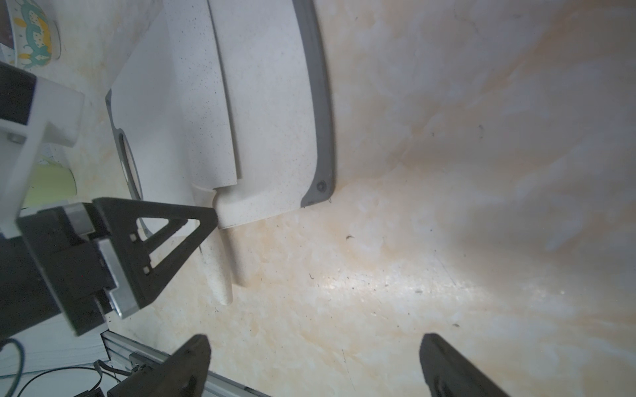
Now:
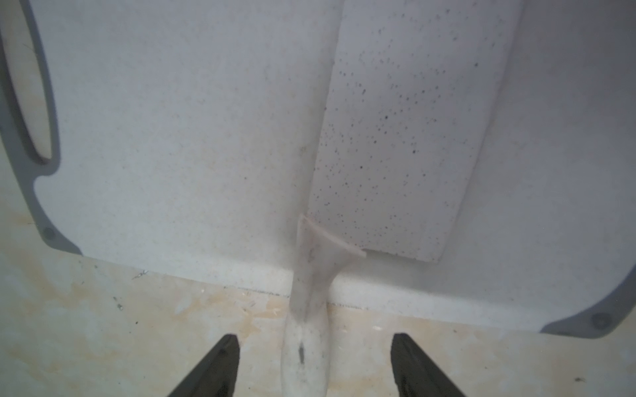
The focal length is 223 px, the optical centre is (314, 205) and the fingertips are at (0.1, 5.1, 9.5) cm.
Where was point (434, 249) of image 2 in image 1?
[237, 176]
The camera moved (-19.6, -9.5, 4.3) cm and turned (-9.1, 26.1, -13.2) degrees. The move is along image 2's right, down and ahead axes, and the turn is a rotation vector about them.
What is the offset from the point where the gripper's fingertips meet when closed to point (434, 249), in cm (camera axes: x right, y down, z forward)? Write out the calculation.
Same point in image 1: (237, 176)
Lens distortion: small
With the camera's turn undone = (237, 176) rotated by (9.1, -26.1, 13.2) degrees = (101, 83)
Shift in x = 101 - 434 = -333 px
Pixels from centre = 101 - 314 = -213 px
Depth = (focal length * move right - pixels from centre * move ahead) / shift = (223 * (-19.6) - (-213) * 4.3) / (-333) = (-4370.8 - (-915.9)) / (-333) = -3454.9 / (-333) = 10.4 cm
Right of the camera ~ 5.6 cm
Down from the camera ~ 1.9 cm
From the fingertips = (right, down, depth) - fingertips = (5.6, 1.9, 10.4) - (0.1, 5.1, 9.5) = (5.5, -3.2, 0.9) cm
Would closing now pinch that exact spot? no
